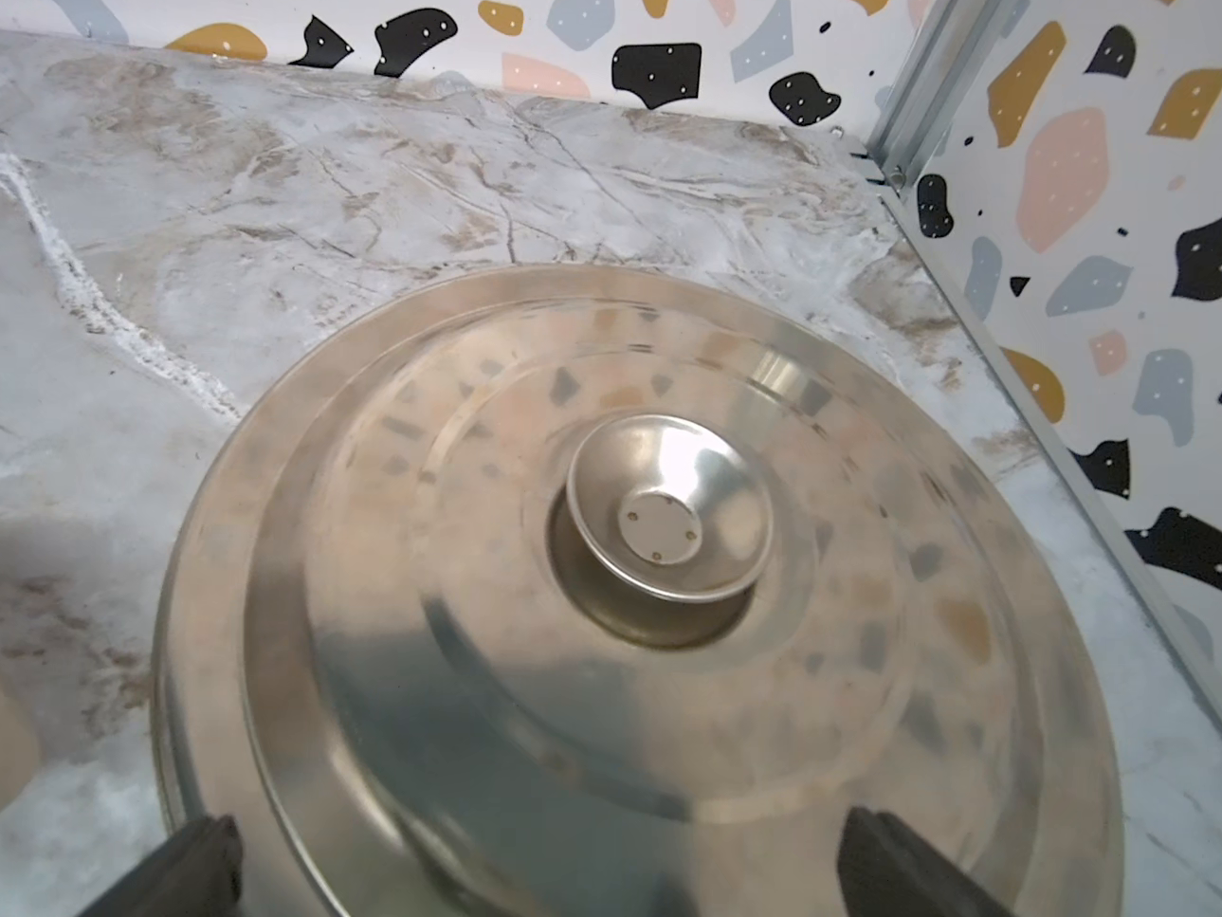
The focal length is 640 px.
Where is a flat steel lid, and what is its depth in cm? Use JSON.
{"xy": [635, 608], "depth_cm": 16.0}
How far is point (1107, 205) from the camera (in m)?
0.310
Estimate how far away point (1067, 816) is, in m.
0.155
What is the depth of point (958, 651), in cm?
17.5
